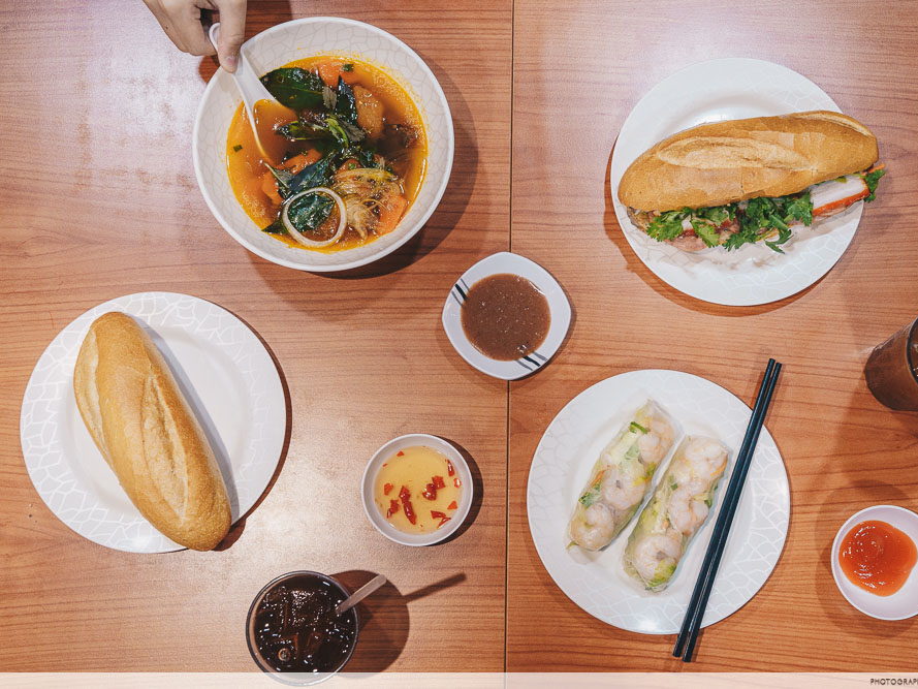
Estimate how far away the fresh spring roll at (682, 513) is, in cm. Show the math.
Opposite edges: (717, 439), (638, 581)
Real size ~ 13.2 cm
Apparent size = sqrt((717 - 638)**2 + (581 - 439)**2) = 162 px
Focal length ~ 750 px
Depth = focal length * real size / apparent size = 750 * 13.2 / 162 = 61.1 cm
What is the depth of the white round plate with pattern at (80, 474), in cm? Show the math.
Opposite edges: (20, 422), (288, 422)
Real size ~ 22.1 cm
Apparent size = 288 - 20 = 268 px
Depth = focal length * real size / apparent size = 750 * 22.1 / 268 = 61.8 cm
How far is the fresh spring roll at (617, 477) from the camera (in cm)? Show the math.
Opposite edges: (660, 407), (579, 549)
Real size ~ 13.4 cm
Apparent size = sqrt((660 - 579)**2 + (549 - 407)**2) = 163 px
Depth = focal length * real size / apparent size = 750 * 13.4 / 163 = 61.7 cm
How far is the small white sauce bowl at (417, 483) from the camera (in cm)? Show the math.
Opposite edges: (360, 490), (474, 490)
Real size ~ 9.1 cm
Apparent size = 474 - 360 = 114 px
Depth = focal length * real size / apparent size = 750 * 9.1 / 114 = 59.9 cm
